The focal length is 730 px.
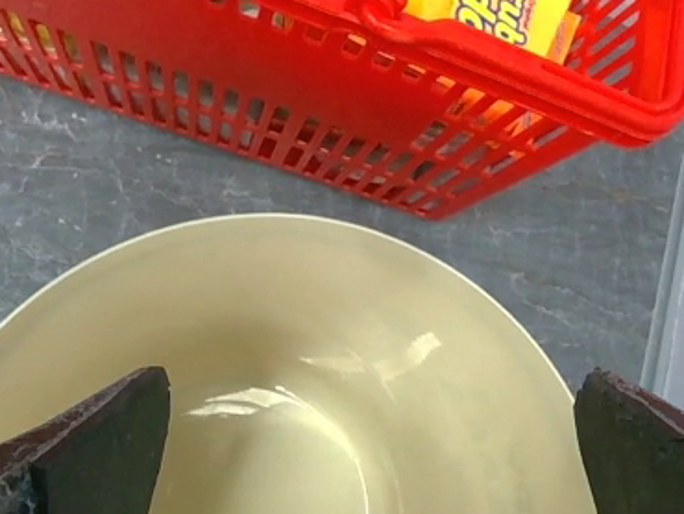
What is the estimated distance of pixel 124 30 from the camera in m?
0.382

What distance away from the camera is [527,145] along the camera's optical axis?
0.380m

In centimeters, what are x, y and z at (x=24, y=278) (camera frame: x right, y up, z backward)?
(-19.9, -1.4, -46.6)

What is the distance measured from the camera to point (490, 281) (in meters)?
0.542

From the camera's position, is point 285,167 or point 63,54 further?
point 285,167

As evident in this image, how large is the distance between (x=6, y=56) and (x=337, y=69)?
231 mm

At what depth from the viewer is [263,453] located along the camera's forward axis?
46.4cm

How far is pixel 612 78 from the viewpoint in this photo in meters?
0.375

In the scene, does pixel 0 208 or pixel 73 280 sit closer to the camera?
pixel 73 280

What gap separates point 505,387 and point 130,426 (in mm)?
191

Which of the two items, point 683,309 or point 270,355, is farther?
point 683,309

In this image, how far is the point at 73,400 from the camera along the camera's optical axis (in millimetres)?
278

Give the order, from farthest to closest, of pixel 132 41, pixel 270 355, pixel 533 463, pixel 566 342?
pixel 566 342
pixel 270 355
pixel 132 41
pixel 533 463

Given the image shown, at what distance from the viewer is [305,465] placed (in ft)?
1.530

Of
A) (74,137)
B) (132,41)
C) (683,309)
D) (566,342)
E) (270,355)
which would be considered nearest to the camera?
(132,41)

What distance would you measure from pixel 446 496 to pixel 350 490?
0.112 m

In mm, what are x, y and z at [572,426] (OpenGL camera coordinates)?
(86, -63, -264)

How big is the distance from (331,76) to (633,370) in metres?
0.344

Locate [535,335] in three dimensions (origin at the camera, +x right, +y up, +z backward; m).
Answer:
(0.146, -0.059, -0.537)

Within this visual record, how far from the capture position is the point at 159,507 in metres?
0.443

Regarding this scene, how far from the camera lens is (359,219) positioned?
53.2 centimetres

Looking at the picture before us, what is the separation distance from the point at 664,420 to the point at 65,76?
0.444 metres

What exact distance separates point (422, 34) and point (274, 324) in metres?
0.158
